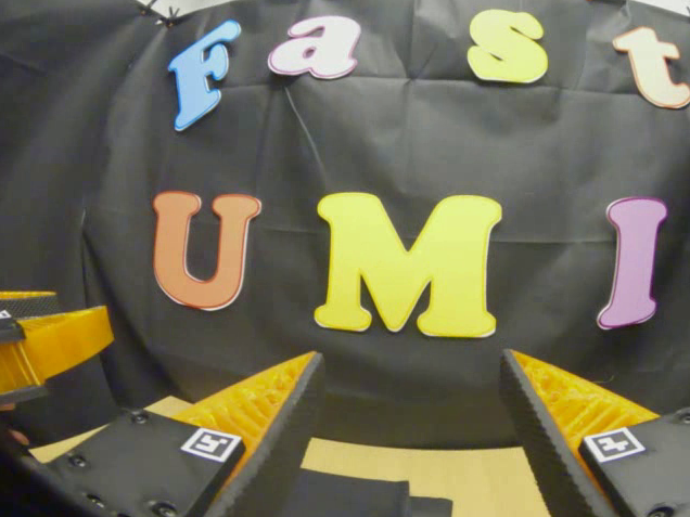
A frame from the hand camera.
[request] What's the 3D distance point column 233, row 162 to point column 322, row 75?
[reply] about 31.9 cm
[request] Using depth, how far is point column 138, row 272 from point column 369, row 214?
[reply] about 58.2 cm
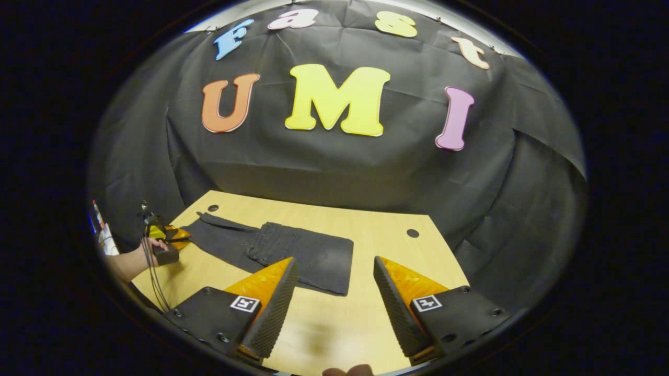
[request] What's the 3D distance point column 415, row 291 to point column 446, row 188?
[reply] about 72.1 cm
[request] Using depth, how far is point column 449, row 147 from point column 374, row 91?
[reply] about 38.9 cm
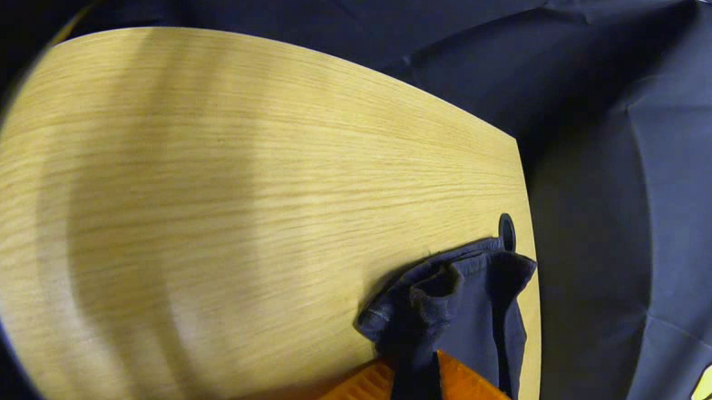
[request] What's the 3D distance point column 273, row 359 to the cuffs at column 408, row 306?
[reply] about 7.0 cm
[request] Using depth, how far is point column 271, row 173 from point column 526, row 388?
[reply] about 46.0 cm
